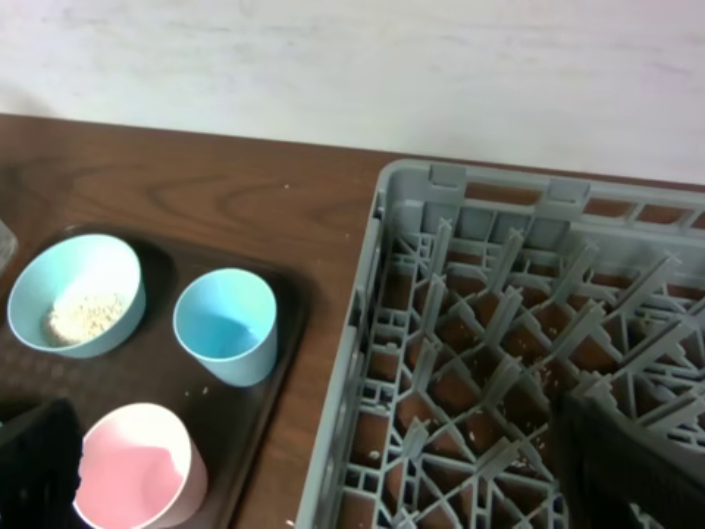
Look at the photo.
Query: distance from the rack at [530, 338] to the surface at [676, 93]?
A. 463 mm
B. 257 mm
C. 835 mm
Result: B
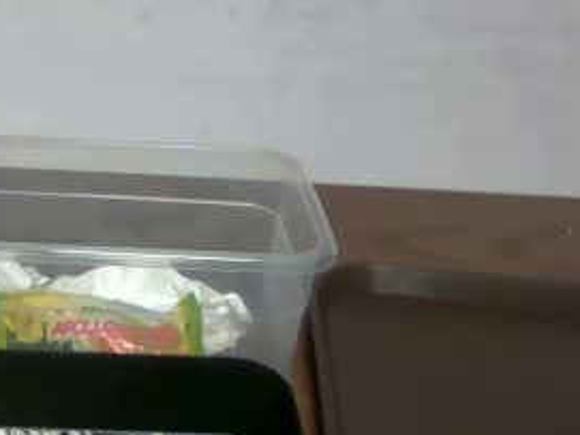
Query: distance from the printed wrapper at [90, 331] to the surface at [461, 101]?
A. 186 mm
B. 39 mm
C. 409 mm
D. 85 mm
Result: C
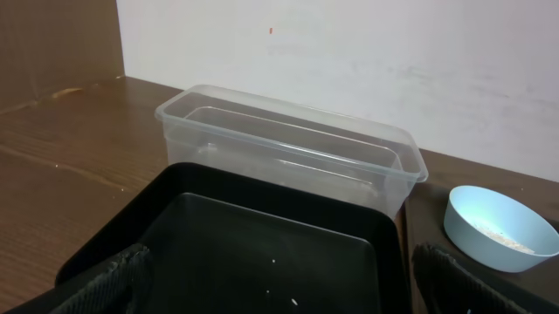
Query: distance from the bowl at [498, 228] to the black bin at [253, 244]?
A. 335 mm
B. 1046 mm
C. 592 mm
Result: A
